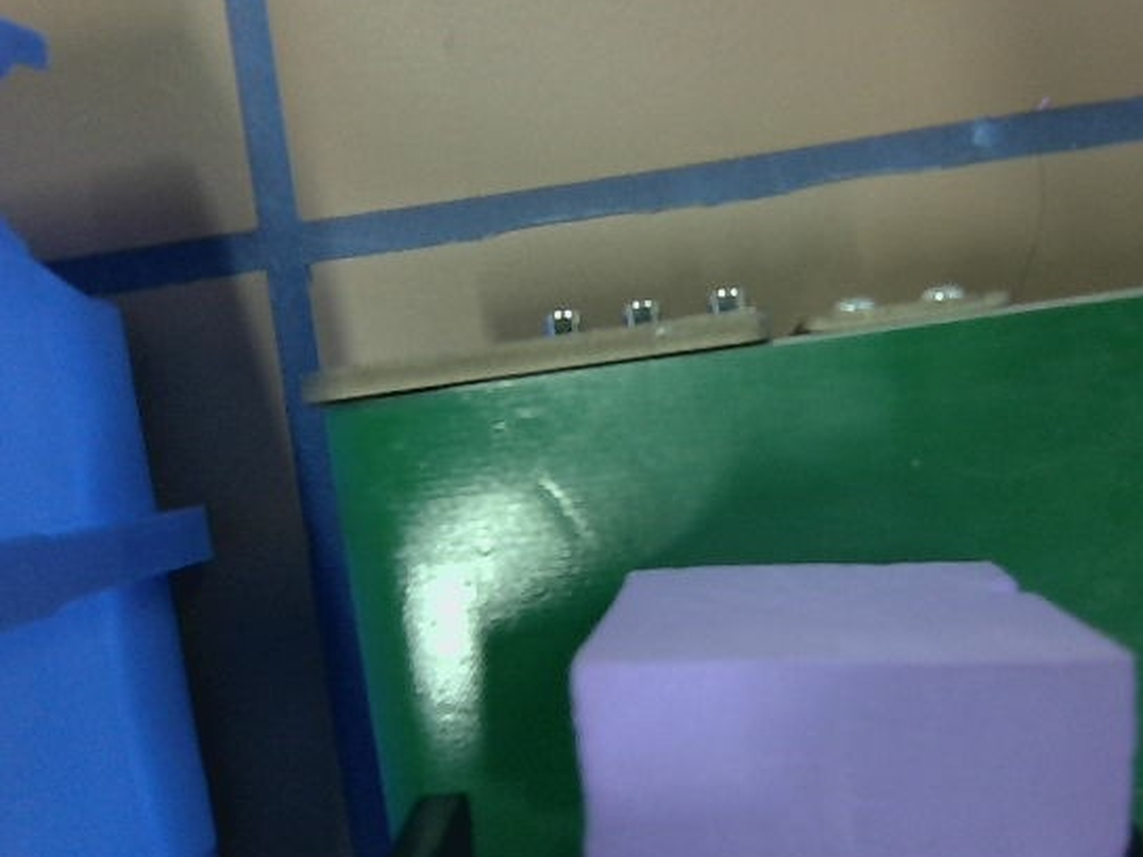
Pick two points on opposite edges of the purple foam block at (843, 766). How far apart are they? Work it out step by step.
Actual size ≈ 6.9 cm
Endpoints: (578, 766), (1133, 766)
Apparent size = 1133 - 578 = 555 px
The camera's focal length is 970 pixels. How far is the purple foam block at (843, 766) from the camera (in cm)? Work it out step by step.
Distance from the camera = focal length × actual size / apparent size = 970 × 6.9 / 555 = 12.1 cm
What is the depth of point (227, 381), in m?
0.245
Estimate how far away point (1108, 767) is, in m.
0.119
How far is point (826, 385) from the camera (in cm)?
16.5
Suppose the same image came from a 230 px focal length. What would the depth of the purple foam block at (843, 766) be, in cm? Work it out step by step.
Distance from the camera = focal length × actual size / apparent size = 230 × 6.9 / 555 = 2.9 cm
